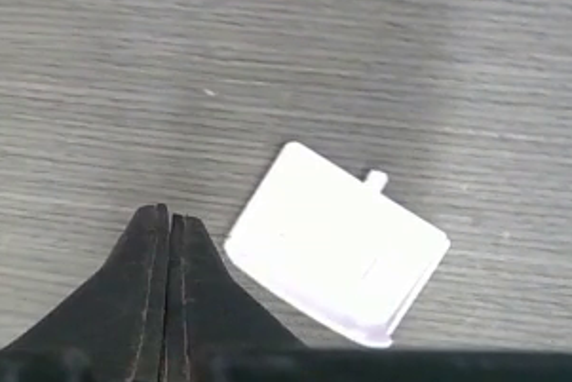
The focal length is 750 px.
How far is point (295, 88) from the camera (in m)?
0.194
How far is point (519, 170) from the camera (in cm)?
18.9
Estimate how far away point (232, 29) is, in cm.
19.5
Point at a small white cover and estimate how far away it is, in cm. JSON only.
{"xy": [337, 244], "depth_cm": 19.2}
